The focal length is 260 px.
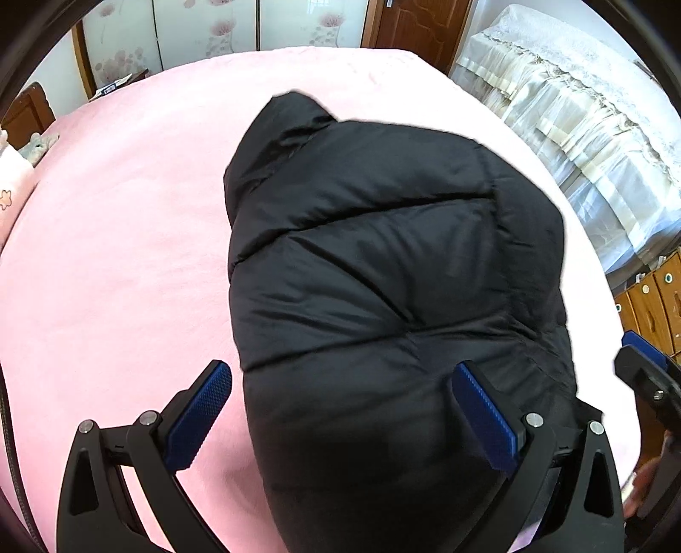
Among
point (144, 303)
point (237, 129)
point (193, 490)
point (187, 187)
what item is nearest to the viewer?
point (193, 490)

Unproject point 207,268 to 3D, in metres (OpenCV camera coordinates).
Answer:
(-0.138, -0.021, 0.250)

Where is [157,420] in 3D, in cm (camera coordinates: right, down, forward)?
(-5.7, 4.2, 6.0)

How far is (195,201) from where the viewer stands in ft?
0.971

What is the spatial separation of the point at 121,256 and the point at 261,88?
516 millimetres

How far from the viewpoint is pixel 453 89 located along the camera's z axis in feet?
2.025

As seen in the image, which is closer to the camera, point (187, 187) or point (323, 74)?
point (187, 187)

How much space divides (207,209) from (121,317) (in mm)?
167

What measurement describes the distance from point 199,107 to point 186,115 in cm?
4.0

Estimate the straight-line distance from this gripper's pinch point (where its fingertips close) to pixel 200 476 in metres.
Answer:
0.176

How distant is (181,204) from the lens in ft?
0.959

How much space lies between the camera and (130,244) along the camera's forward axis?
10.13 inches

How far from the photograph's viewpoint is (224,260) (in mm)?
257

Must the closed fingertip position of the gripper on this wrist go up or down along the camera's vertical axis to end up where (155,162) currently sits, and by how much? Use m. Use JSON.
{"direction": "up", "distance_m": 0.252}

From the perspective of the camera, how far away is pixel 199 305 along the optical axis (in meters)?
0.230

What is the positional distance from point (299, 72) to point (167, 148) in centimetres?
46.4

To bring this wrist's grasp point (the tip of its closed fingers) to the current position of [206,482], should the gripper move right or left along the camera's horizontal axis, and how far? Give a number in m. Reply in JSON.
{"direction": "left", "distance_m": 0.114}

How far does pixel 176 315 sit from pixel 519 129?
53.44 inches

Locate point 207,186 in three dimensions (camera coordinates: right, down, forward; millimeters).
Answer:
(-180, -139, 310)

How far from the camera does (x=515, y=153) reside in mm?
446

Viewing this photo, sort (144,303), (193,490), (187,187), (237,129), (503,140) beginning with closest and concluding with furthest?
1. (193,490)
2. (144,303)
3. (187,187)
4. (237,129)
5. (503,140)

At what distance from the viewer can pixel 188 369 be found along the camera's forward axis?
0.660 feet

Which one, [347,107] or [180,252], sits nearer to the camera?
[180,252]

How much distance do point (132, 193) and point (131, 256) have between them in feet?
0.447

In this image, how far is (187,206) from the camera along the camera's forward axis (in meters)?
0.291

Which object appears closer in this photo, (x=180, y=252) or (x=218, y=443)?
(x=218, y=443)

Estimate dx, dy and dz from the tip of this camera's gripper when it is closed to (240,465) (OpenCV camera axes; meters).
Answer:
(-0.082, 0.114, 0.041)
